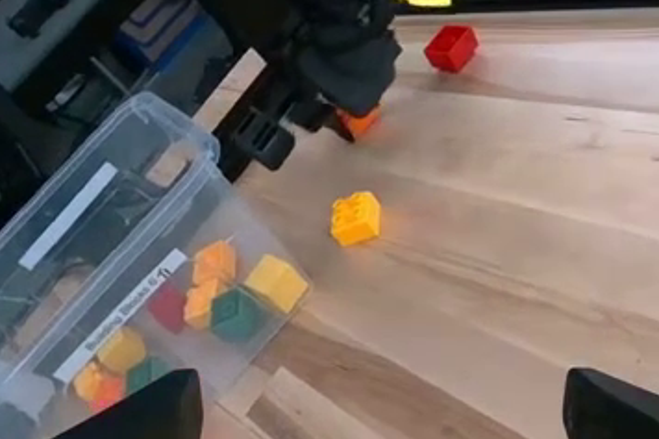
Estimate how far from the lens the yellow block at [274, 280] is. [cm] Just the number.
43.5
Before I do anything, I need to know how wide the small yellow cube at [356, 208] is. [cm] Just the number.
3.7
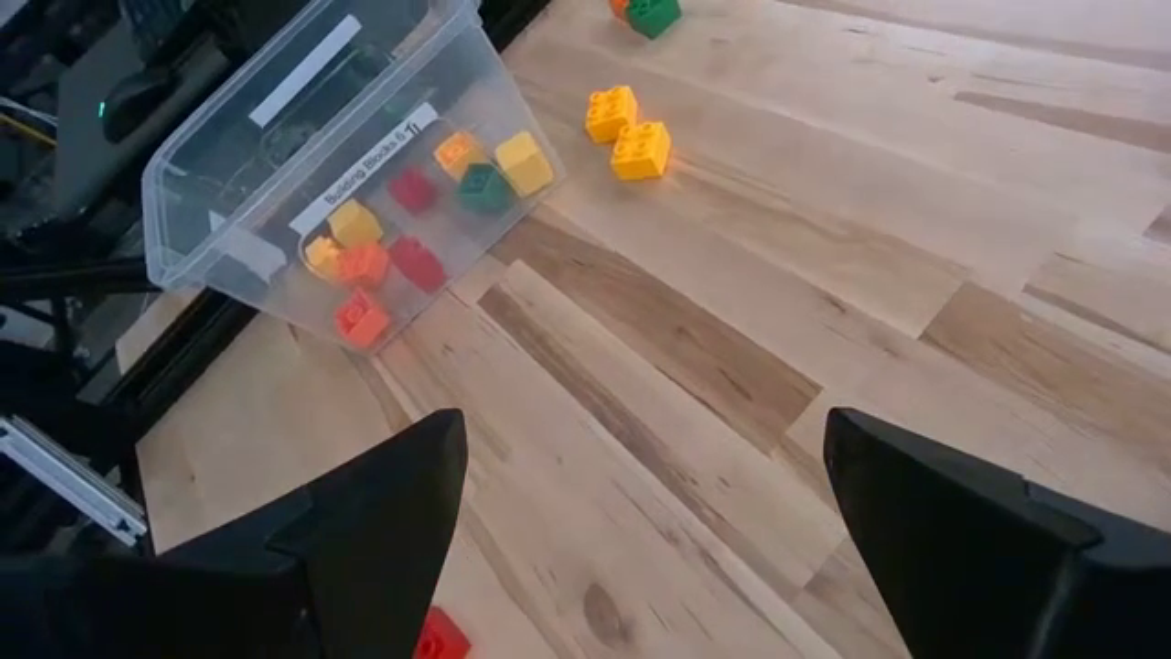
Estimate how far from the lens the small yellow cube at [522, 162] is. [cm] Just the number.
41.0
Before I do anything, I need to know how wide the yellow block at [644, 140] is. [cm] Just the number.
3.7
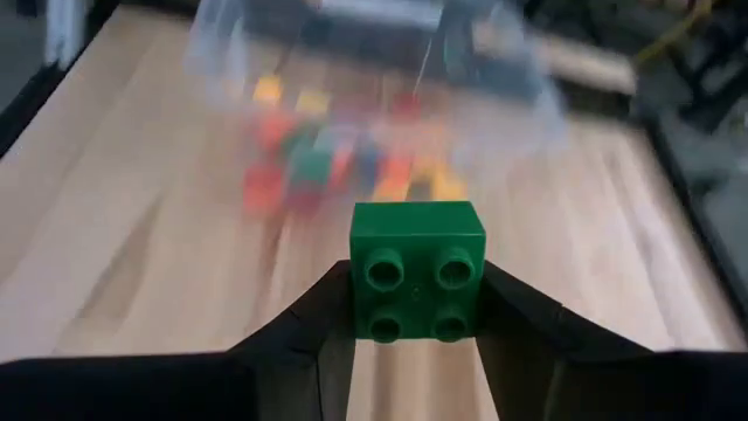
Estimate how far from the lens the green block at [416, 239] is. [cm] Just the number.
8.6
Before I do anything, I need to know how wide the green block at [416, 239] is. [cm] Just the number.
3.0
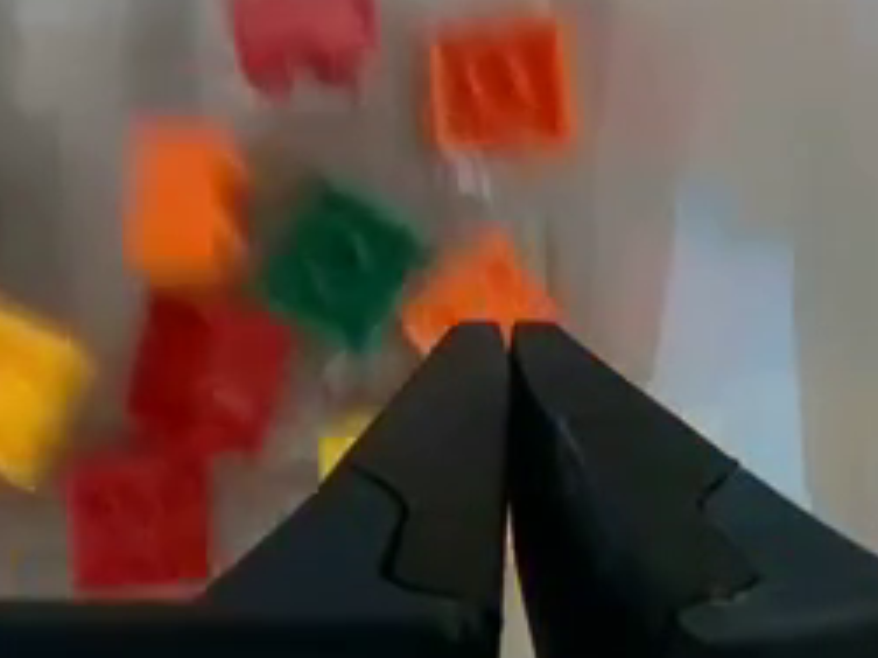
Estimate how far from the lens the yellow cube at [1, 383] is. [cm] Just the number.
25.0
